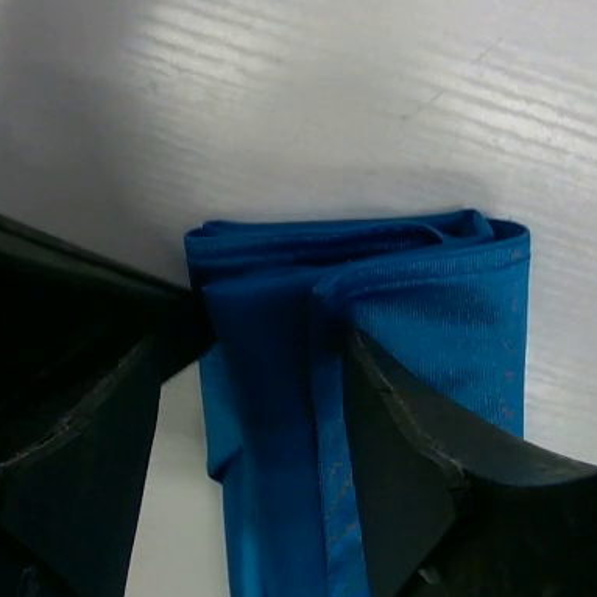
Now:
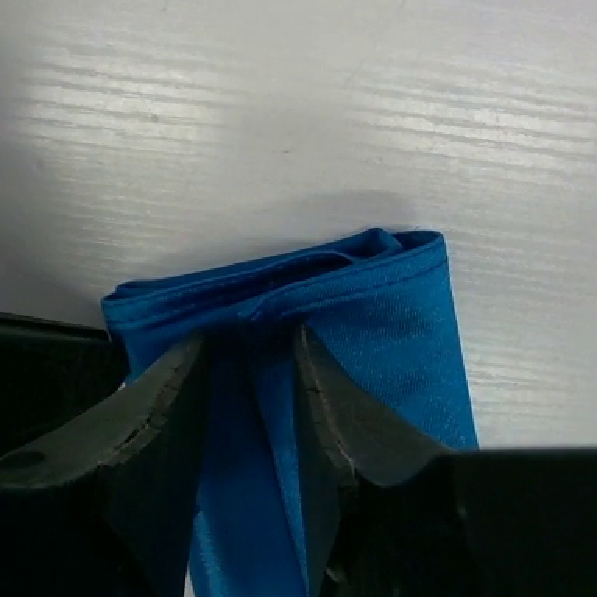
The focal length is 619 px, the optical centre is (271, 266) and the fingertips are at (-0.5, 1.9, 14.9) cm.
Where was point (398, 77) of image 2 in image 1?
[533, 61]
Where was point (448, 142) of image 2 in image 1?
[568, 136]
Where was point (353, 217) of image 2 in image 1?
[453, 194]
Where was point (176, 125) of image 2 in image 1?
[298, 71]
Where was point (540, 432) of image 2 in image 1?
[590, 437]
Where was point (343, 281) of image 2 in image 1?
[426, 264]
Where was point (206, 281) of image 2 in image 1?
[294, 232]
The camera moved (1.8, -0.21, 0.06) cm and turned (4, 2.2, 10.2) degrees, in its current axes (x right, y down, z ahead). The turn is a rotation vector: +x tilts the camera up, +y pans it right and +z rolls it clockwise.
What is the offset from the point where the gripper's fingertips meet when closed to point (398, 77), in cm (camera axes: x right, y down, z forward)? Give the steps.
Same point in image 1: (533, 61)
Lens distortion: small
Corrected for the turn = (533, 61) rotated by (-4, -2.2, -10.2) degrees = (465, 71)
Parallax in x = 465 − 398 = 67 px
Pixels from centre = 465 − 271 = 194 px
Depth = (focal length × move right − pixels from centre × move ahead) / parallax = (619 × 1.8 − 194 × 0.06) / 67 = (1114.2 − 11.64) / 67 = 1102.56 / 67 = 16.5 cm
Right of the camera = (x − centre x) × depth / focal length = (398 − 271) × 16.5 / 619 = 3.4 cm
Down from the camera = (y − centre y) × depth / focal length = (77 − 266) × 16.5 / 619 = -5.0 cm
From the fingertips = (right, down, depth) − fingertips = (3.4, -5.0, 16.5) − (-0.5, 1.9, 14.9) = (3.9, -6.9, 1.6) cm
Between the fingers? no
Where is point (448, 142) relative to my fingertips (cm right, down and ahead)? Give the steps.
Same point in image 1: (568, 136)
Lens distortion: small
Corrected for the turn = (568, 136) rotated by (-4, -2.2, -10.2) degrees = (512, 135)
Parallax in x = 512 − 448 = 64 px
Pixels from centre = 512 − 271 = 241 px
Depth = (focal length × move right − pixels from centre × move ahead) / parallax = (619 × 1.8 − 241 × 0.06) / 64 = (1114.2 − 14.46) / 64 = 1099.74 / 64 = 17.2 cm
Right of the camera = (x − centre x) × depth / focal length = (448 − 271) × 17.2 / 619 = 4.9 cm
Down from the camera = (y − centre y) × depth / focal length = (142 − 266) × 17.2 / 619 = -3.4 cm
From the fingertips = (right, down, depth) − fingertips = (4.9, -3.4, 17.2) − (-0.5, 1.9, 14.9) = (5.4, -5.3, 2.3) cm
Between the fingers? no
